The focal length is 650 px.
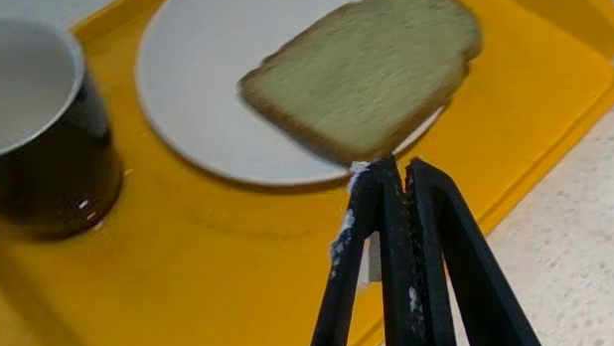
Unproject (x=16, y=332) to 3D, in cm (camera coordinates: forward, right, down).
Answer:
(31.7, -14.2, 7.9)

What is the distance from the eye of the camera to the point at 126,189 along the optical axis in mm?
394

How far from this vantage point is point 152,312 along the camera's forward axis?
34.6 centimetres

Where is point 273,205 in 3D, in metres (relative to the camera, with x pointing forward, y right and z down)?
(0.379, -0.019, 0.019)

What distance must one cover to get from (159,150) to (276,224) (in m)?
0.09

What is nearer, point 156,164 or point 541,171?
point 541,171

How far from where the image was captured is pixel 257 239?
14.44 inches

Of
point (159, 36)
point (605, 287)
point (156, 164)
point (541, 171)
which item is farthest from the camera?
point (159, 36)

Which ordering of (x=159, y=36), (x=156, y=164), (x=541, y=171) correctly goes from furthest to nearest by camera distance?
(x=159, y=36) → (x=156, y=164) → (x=541, y=171)

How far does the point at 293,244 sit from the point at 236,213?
1.57 inches

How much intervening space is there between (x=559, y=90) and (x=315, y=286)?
8.11 inches

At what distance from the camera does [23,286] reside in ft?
1.16

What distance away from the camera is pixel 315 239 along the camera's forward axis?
14.29 inches

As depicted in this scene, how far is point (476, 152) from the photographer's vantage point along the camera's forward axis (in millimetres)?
385

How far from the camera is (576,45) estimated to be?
433mm

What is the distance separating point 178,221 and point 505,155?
199mm

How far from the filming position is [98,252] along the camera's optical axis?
0.37 m

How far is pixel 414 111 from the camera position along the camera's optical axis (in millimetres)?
367

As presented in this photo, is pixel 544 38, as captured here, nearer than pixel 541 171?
No

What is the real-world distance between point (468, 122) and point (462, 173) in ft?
0.13

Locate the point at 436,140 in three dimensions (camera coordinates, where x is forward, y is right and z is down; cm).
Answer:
(39.2, 8.0, -2.0)

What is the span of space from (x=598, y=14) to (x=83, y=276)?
36.3 centimetres

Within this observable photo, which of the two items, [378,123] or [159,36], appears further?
[159,36]
